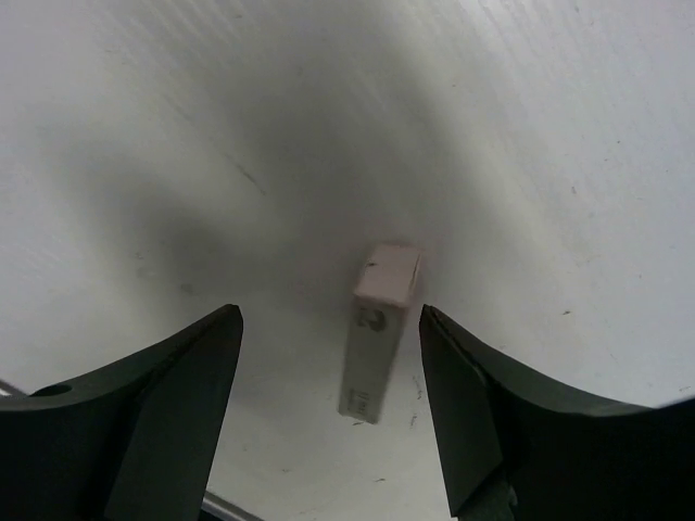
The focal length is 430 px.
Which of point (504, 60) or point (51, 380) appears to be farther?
point (51, 380)

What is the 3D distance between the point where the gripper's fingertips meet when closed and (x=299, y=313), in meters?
0.015

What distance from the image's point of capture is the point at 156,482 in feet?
0.275

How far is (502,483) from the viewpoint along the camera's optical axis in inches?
2.83

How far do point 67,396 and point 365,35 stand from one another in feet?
0.331

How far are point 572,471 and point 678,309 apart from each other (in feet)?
0.445

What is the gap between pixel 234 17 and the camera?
4.10 inches

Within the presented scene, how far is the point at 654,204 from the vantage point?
0.428 ft

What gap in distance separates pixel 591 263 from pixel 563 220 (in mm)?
21

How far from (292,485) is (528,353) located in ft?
0.484

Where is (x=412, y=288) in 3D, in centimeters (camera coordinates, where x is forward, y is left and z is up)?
(12.4, -1.9, -0.6)

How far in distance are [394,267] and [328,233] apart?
0.025 meters

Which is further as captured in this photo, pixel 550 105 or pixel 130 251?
pixel 130 251

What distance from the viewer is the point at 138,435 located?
0.249 ft

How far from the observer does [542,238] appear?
13.8 cm

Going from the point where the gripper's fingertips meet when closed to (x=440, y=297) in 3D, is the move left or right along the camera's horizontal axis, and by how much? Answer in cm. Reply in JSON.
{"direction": "right", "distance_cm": 4.0}

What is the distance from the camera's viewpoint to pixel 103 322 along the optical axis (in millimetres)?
165

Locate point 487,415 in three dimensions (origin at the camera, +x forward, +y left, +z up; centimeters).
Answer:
(7.9, -2.6, -2.8)

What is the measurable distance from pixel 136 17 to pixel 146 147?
34 millimetres

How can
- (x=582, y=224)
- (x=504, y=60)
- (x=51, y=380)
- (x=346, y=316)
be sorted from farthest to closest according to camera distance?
(x=51, y=380) > (x=346, y=316) > (x=582, y=224) > (x=504, y=60)

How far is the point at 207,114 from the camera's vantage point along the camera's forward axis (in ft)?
0.387

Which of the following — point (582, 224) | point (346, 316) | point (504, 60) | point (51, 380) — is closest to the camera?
point (504, 60)

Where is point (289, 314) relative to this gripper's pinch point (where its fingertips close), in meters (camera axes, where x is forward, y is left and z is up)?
(0.010, 0.016, -0.001)

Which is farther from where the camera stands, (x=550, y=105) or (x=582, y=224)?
(x=582, y=224)

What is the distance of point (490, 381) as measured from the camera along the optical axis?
83mm

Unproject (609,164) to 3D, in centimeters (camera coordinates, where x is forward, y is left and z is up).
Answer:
(12.4, -7.7, 3.0)

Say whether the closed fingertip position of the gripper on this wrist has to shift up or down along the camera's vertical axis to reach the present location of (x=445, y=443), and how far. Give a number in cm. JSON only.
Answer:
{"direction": "down", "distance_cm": 3.0}
